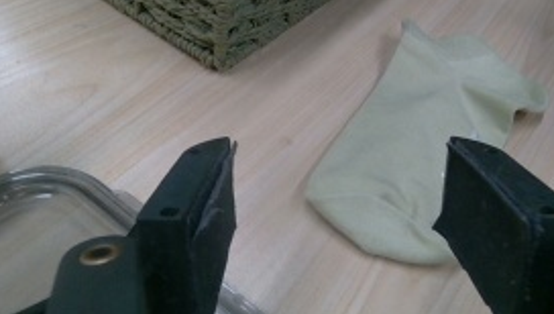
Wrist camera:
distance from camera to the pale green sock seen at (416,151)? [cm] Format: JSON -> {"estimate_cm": 21.6}
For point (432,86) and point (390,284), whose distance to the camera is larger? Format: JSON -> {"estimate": "point (432,86)"}
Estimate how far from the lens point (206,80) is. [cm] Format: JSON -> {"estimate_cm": 22.5}
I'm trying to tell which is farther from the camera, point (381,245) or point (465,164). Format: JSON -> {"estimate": "point (381,245)"}
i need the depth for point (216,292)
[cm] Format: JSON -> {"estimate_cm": 8.8}
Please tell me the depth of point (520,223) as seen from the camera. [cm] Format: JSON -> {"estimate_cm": 7.1}
